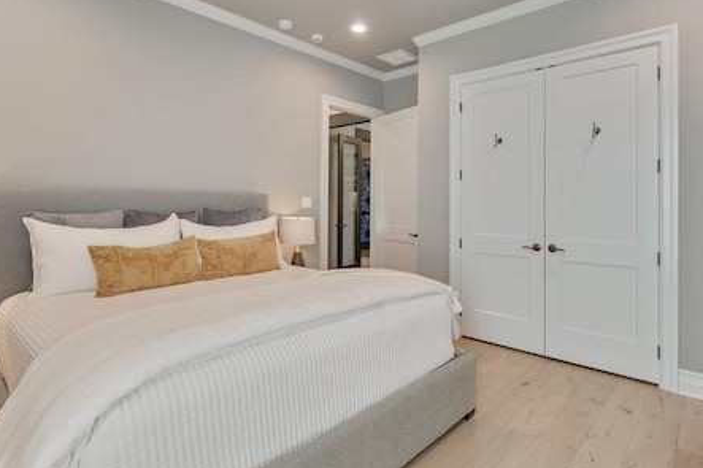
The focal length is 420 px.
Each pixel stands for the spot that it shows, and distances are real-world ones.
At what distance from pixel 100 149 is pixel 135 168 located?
0.82ft

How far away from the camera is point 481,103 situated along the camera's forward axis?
11.3 ft

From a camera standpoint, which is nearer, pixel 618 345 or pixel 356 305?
pixel 356 305

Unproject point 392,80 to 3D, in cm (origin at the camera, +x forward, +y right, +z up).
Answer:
(483, 49, 183)

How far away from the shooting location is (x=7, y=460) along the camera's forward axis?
1099 millimetres

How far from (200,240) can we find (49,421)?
1.72m

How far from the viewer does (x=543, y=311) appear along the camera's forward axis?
3.26 metres

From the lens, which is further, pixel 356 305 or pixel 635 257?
pixel 635 257

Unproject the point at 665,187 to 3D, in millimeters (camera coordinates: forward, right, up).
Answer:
(2633, 1969, 298)

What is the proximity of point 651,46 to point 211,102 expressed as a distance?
3.15 meters

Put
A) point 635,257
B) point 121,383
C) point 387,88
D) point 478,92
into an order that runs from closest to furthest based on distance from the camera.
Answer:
1. point 121,383
2. point 635,257
3. point 478,92
4. point 387,88

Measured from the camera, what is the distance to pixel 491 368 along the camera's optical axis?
3.08 metres

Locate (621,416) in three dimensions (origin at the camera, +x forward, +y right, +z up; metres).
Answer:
(2.44, 1.51, -1.01)

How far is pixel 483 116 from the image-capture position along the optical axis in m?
3.45

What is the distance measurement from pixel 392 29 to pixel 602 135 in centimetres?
191

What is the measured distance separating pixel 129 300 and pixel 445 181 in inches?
106

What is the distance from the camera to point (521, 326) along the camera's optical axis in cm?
340

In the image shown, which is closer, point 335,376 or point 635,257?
point 335,376

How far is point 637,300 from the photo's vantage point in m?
2.83

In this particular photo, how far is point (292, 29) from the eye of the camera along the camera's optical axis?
11.8 feet

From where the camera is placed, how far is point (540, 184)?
318 centimetres

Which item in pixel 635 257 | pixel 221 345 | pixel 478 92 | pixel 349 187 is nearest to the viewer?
pixel 221 345

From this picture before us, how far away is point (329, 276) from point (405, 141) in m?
2.60
